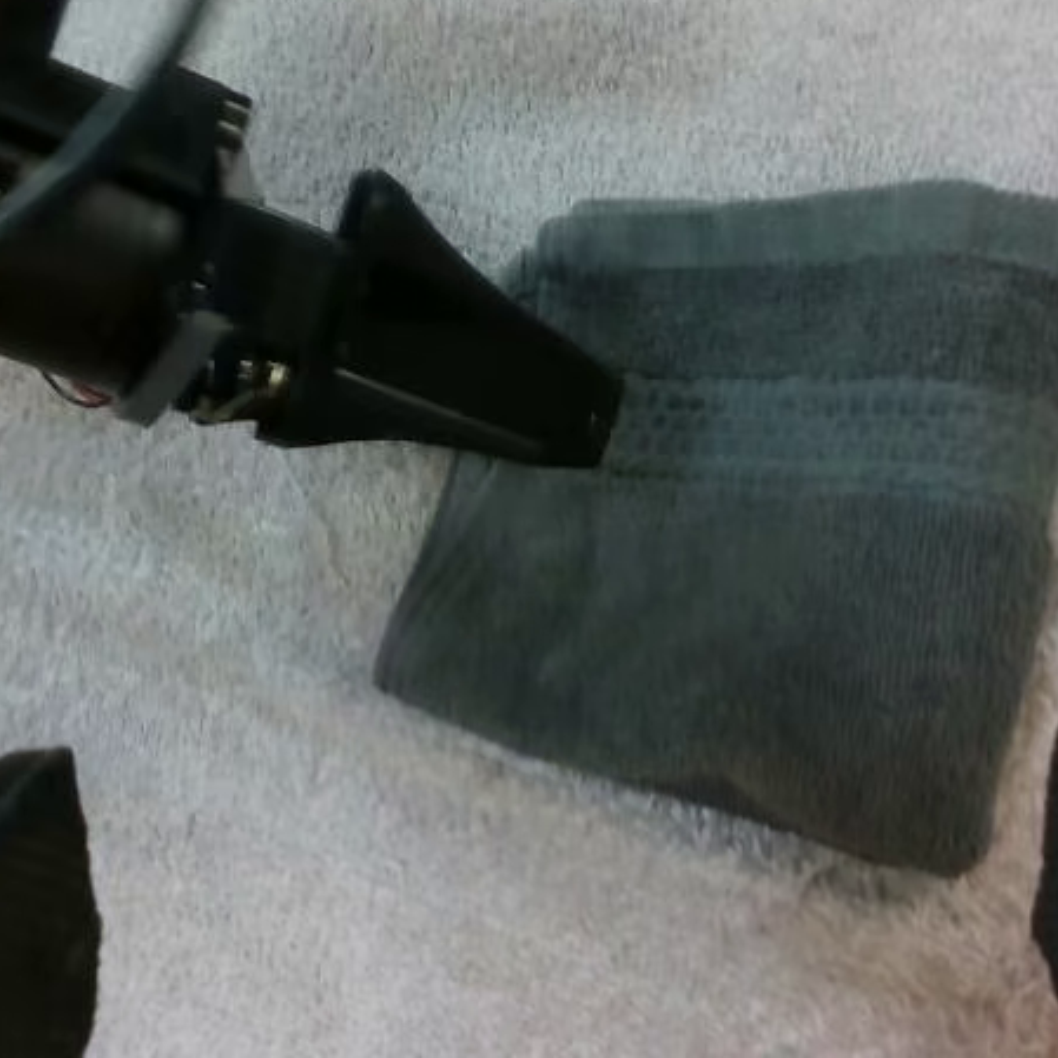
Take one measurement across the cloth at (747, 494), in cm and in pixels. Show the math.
Real size ≈ 15.2 cm
Endpoints: (675, 792), (819, 199)
Size in pixels = √((819 − 675)² + (792 − 199)²) = 610 px
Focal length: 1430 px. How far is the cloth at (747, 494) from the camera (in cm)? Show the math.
Depth = focal length × real size ÷ size in pixels = 1430 × 15.2 ÷ 610 = 35.6 cm
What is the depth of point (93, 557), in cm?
43.2
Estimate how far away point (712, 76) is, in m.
0.389
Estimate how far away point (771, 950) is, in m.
0.322
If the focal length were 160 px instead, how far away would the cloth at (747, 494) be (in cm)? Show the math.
Depth = focal length × real size ÷ size in pixels = 160 × 15.2 ÷ 610 = 4.0 cm
